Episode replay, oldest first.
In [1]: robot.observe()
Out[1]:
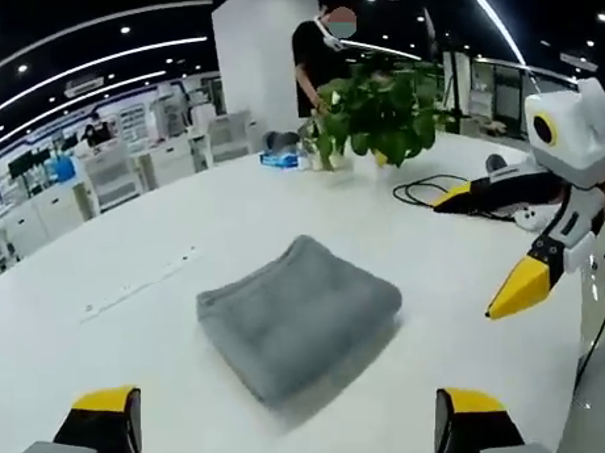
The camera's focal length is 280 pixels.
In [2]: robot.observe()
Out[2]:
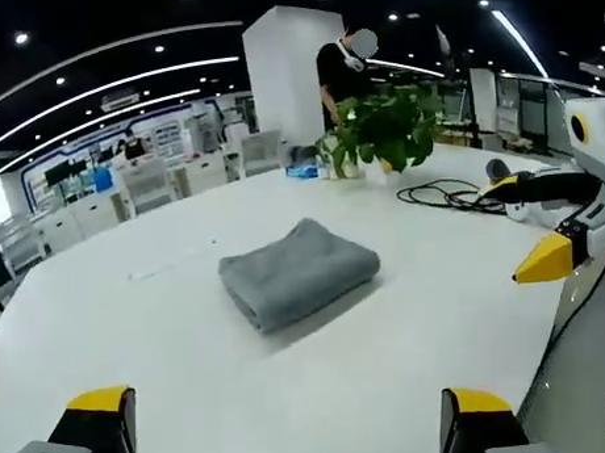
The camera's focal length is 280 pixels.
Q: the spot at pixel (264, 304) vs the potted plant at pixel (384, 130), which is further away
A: the potted plant at pixel (384, 130)
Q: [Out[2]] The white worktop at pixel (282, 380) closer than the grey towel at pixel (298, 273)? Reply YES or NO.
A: YES
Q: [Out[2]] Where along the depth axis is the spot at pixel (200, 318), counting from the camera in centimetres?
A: 35.7 centimetres
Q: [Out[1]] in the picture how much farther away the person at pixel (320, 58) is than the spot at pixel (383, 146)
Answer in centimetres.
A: 84.0 centimetres
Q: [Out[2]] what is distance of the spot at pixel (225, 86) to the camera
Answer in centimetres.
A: 628.8 centimetres
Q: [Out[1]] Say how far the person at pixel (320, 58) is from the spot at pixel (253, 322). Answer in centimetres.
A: 164.5 centimetres
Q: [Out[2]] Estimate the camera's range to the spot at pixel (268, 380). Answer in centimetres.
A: 24.9 centimetres
